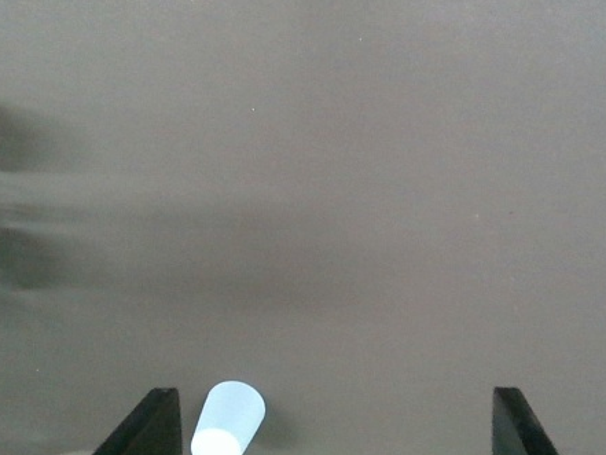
Operator: distance camera the point at column 135, row 364
Report lengths in cm. Number only.
Robot: 70
Operator: What is the depth value of the point at column 363, row 242 (cm)? Number only.
Robot: 60
Operator: Please verify whether the lens is less than 100cm from the point at column 458, row 424. Answer yes or no.
Robot: yes
Operator: Would you say the point at column 548, row 176 is behind the point at column 279, row 400, depth-wise, from the camera's view? Answer yes or no.
Robot: no
Operator: What depth does the camera see the point at column 300, row 164 at (cm)? Number only.
Robot: 59
Operator: Compute the depth of the point at column 153, row 337 in camera coordinates. Report lengths in cm. Number only.
Robot: 68
Operator: Please estimate how far the point at column 300, row 164 lies from the point at column 548, row 176. Report lengths in cm. Number only.
Robot: 27
